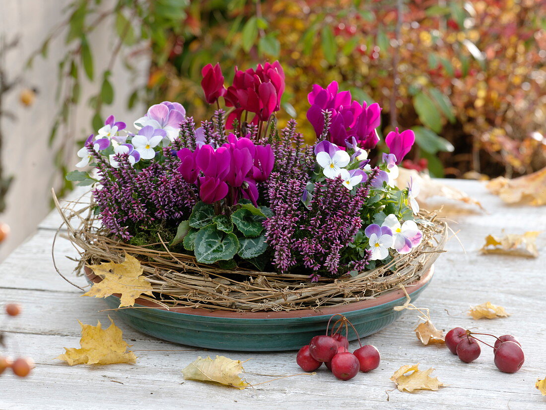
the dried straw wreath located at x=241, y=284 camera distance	33.4 inches.
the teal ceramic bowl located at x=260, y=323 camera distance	33.1 inches.
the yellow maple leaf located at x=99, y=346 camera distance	33.5 inches.
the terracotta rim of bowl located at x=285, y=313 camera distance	33.2 inches.
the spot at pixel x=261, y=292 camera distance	33.3 inches.
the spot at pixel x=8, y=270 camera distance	42.6 inches.
